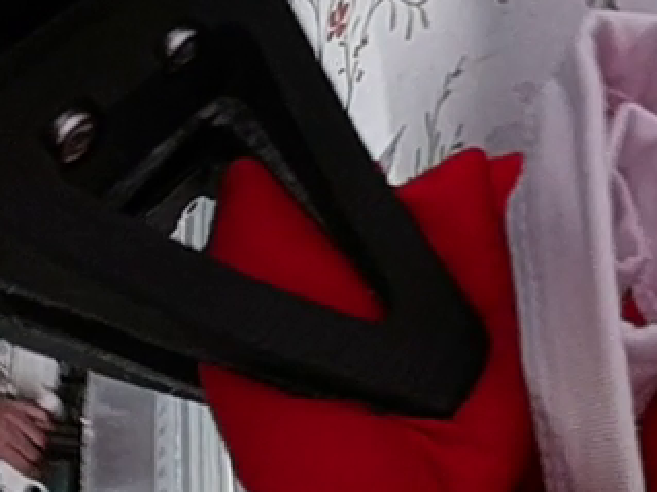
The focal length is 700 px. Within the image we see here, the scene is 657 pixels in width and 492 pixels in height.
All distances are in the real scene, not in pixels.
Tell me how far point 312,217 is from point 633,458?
5.3cm

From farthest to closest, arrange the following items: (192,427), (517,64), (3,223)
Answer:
(192,427) → (517,64) → (3,223)

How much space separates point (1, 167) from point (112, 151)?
0.018 m

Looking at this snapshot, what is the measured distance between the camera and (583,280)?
77 millimetres

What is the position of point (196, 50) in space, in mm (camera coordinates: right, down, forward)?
(-19, -28, 98)

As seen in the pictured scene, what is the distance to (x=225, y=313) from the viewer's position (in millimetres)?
85

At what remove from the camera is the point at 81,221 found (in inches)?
3.18

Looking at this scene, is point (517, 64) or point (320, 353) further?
point (517, 64)

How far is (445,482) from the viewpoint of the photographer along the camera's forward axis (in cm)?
8.5

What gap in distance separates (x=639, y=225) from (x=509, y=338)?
0.078ft

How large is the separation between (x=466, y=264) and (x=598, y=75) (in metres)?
0.033

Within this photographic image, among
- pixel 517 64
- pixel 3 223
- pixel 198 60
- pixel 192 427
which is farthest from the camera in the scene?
pixel 192 427

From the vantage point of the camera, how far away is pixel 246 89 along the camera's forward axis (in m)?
0.102

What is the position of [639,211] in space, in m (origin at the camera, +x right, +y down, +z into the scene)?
(0.041, -0.004, 0.086)

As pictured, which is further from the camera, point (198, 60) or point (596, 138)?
point (198, 60)

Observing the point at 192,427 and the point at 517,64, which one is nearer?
the point at 517,64

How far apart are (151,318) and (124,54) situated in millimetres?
35

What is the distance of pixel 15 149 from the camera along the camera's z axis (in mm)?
79

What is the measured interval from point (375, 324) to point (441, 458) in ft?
0.063

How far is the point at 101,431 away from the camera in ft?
1.966

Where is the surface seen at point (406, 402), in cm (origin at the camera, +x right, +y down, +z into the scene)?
(1.0, 2.0, 8.8)

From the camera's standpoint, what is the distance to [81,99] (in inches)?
3.34

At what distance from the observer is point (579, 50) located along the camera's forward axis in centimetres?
8.3
